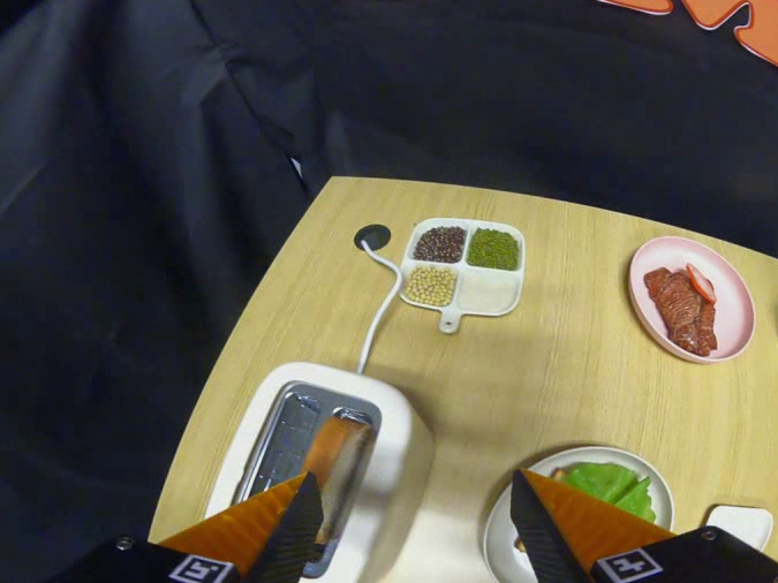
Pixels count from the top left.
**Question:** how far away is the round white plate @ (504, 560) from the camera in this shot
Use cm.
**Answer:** About 30cm

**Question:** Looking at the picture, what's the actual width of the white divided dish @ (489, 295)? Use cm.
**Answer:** About 17cm

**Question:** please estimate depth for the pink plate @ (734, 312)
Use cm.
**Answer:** About 41cm

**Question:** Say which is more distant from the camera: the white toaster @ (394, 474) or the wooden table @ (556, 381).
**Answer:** The wooden table

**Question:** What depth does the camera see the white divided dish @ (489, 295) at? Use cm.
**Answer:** About 47cm

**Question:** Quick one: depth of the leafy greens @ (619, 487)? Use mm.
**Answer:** About 314mm

